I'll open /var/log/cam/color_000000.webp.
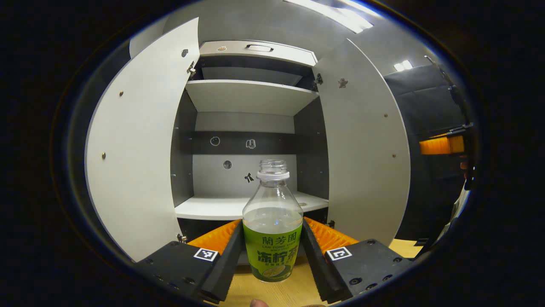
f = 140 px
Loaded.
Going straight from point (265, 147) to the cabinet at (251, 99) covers 275 millimetres.
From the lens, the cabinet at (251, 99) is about 509 millimetres away.
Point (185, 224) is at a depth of 322 millimetres.
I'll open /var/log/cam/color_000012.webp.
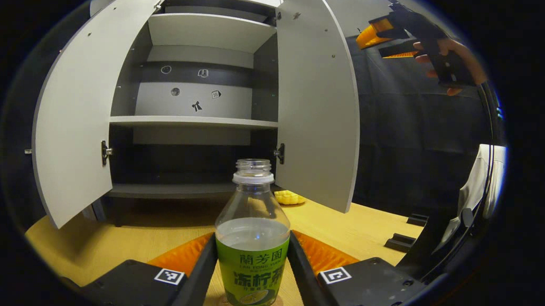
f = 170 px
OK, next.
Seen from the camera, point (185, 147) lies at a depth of 596 millimetres.
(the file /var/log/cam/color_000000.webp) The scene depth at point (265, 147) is 661 millimetres.
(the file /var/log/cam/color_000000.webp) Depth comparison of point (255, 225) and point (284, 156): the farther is point (284, 156).
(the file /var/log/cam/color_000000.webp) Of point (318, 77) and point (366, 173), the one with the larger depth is point (318, 77).
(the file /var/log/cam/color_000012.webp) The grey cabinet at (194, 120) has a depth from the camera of 378 millimetres.
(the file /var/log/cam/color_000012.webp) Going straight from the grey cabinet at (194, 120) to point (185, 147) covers 273 millimetres.
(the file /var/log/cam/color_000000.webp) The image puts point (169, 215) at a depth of 230 millimetres.
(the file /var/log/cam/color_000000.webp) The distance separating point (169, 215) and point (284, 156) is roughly 573 millimetres.
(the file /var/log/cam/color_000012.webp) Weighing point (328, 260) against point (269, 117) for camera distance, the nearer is point (328, 260).
